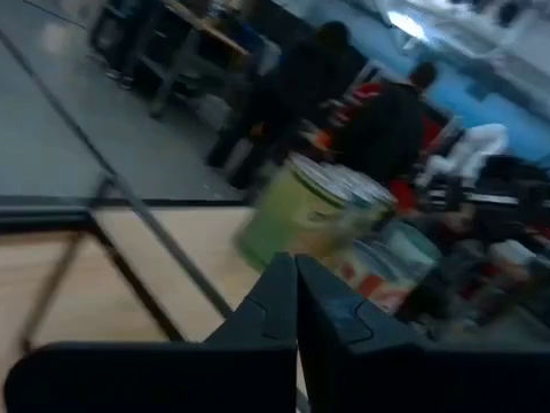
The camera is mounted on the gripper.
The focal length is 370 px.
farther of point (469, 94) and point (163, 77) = point (469, 94)
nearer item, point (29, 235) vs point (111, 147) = point (29, 235)
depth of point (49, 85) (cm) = 290
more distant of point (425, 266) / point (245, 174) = point (245, 174)
